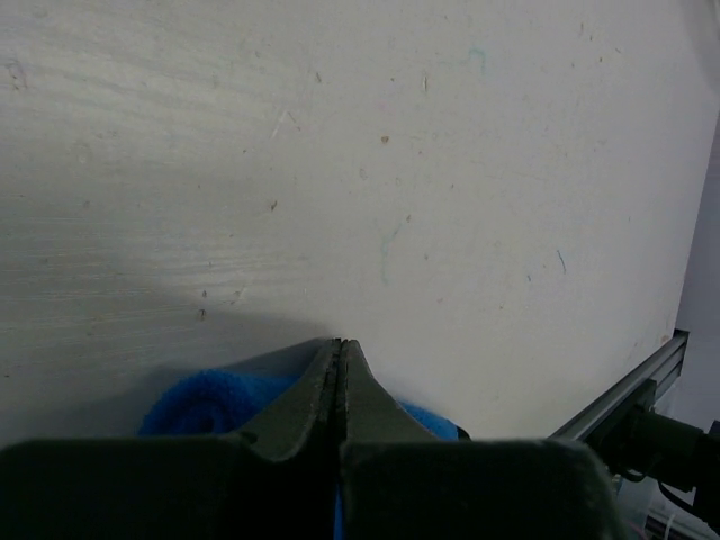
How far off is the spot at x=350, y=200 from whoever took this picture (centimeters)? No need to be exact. around 15 cm
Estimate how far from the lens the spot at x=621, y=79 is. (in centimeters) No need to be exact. around 30 cm
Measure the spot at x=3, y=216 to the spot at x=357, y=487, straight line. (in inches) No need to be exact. around 4 in
